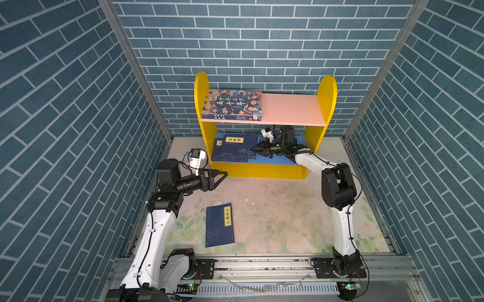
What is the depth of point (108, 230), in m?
0.734
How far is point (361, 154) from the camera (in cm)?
113.7
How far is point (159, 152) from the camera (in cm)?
116.9
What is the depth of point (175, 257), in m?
0.631
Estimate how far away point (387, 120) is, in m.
0.914
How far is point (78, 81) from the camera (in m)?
0.610
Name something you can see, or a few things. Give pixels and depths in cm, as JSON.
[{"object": "colourful illustrated thick book", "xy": [224, 104], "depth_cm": 75.9}, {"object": "aluminium base rail", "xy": [218, 275], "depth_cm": 73.7}]
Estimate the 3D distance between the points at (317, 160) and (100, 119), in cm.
82.0
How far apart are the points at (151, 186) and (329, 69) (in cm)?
115.3
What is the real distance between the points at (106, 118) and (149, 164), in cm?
37.8
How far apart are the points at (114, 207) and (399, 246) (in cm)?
125.4
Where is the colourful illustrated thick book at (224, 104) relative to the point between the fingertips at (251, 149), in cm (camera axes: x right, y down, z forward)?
-10.9, -17.8, -16.6
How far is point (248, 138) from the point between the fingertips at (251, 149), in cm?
6.1
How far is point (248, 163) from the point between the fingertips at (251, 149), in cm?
7.4
